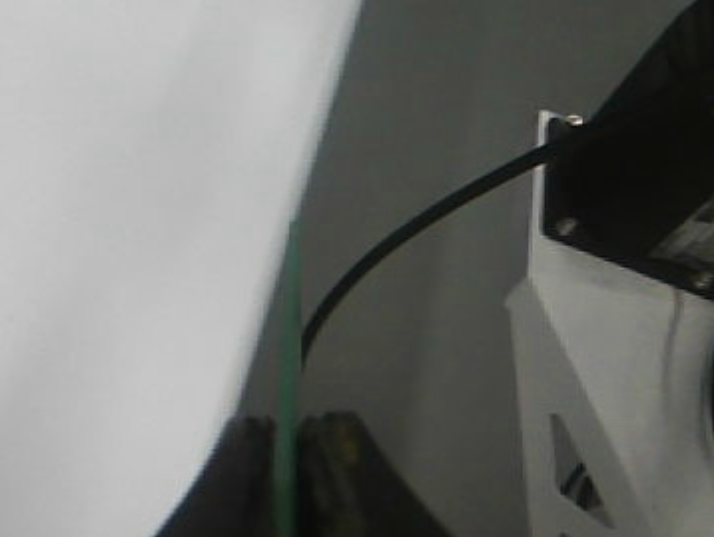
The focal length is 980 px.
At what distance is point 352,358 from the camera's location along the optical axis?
1.177 m

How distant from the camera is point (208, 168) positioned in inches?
15.43

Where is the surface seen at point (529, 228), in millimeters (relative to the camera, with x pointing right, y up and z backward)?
(77, 18, -444)

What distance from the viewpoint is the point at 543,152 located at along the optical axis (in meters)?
0.391

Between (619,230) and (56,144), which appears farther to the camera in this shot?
(619,230)

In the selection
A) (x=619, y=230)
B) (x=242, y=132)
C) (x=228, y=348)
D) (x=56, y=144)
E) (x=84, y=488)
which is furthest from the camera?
(x=619, y=230)

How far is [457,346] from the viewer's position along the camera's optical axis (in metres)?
1.244

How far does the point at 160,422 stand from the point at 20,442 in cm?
4.5

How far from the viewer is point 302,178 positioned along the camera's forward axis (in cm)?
40.9

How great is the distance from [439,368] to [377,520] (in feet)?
3.697

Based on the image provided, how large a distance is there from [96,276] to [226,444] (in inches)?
9.24

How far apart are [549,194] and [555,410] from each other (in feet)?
0.318

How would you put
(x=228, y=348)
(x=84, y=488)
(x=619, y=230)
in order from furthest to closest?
(x=619, y=230) > (x=228, y=348) > (x=84, y=488)

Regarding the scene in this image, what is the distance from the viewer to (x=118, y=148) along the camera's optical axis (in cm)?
38.0

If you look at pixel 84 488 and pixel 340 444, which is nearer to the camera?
pixel 340 444

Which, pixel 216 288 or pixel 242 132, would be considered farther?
pixel 242 132

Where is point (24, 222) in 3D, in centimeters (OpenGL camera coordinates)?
(-11.9, 1.6, -34.3)

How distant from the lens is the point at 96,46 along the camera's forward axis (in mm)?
409

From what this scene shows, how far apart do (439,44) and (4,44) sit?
1252mm

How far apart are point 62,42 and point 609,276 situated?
0.259 m

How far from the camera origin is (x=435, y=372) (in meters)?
1.205

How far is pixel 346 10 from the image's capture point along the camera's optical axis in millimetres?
491

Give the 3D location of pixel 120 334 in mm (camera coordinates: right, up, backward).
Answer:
(-81, -23, -331)
